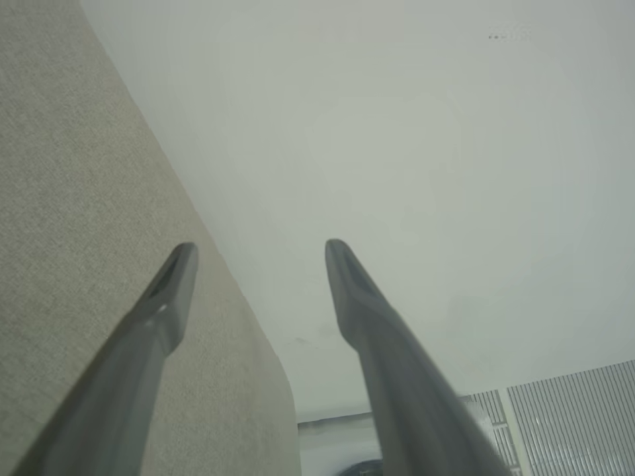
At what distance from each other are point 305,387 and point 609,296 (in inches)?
38.38

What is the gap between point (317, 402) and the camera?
118.4 centimetres

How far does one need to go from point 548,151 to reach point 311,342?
0.74m

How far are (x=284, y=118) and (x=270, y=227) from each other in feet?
0.79

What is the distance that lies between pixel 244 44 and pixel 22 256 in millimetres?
463

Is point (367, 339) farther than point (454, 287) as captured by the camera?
No

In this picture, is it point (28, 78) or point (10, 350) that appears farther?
point (28, 78)

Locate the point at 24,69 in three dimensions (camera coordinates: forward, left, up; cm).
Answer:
(18.4, 19.6, 11.4)

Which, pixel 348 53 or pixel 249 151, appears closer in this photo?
pixel 348 53

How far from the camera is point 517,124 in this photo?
0.66 m

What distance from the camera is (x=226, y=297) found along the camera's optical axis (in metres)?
0.45

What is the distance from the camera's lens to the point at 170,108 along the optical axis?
523 mm

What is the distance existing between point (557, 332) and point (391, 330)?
130.6 cm

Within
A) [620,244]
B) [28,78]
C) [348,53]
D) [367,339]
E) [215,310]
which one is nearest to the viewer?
[367,339]

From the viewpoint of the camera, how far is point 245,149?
591 millimetres

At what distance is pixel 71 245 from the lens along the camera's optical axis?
191mm

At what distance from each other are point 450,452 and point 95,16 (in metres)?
0.63

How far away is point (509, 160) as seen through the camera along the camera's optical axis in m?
0.70

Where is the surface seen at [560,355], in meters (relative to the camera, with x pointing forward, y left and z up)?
(1.181, -0.816, -0.397)

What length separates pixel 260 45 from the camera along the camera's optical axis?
49.4cm

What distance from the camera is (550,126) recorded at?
26.42 inches

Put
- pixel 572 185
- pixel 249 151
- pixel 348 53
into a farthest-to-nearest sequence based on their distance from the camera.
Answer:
1. pixel 572 185
2. pixel 249 151
3. pixel 348 53

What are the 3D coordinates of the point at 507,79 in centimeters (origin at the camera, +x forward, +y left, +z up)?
(60.0, -33.6, 28.2)
